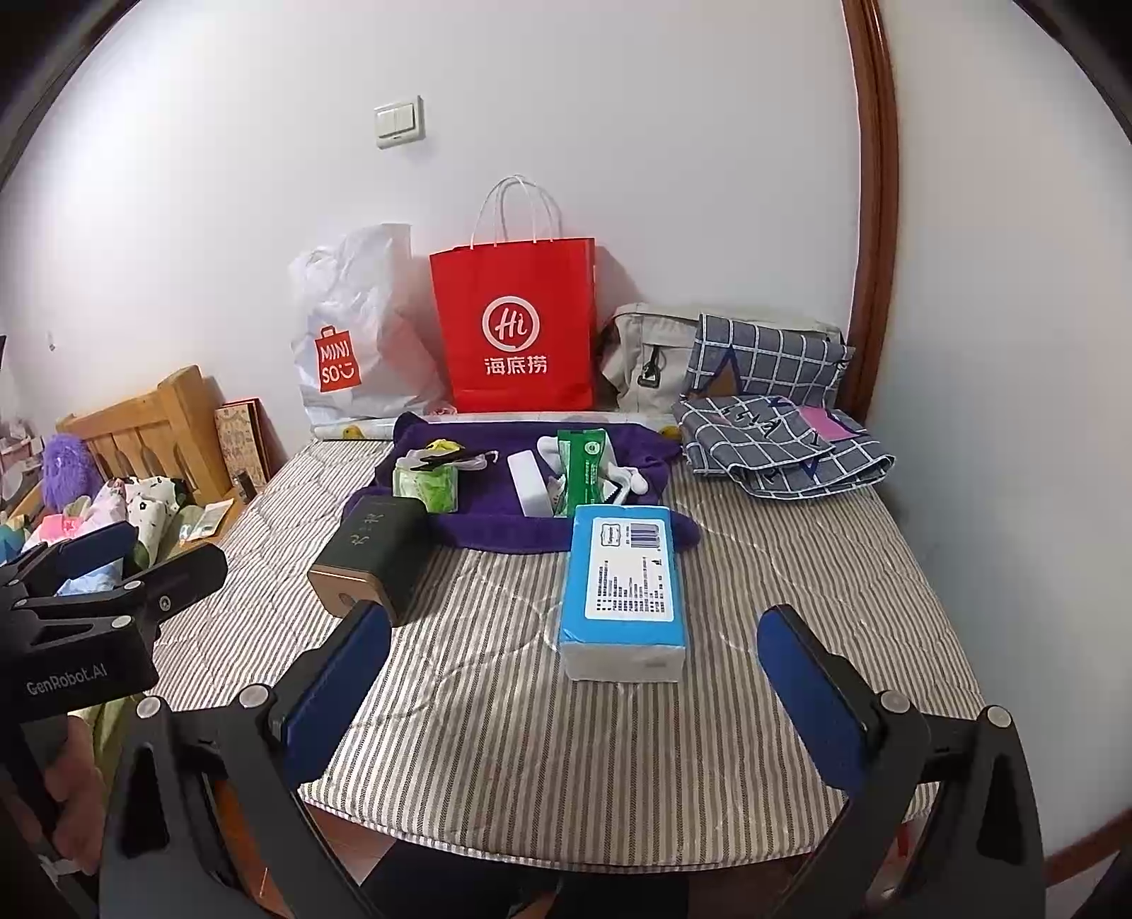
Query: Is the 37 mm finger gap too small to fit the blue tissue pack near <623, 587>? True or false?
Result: true
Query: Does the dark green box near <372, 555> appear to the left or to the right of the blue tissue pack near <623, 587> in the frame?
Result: left
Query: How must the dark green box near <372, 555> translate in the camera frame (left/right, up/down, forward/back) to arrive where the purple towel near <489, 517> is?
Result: right: 93 mm, up: 30 mm and forward: 79 mm
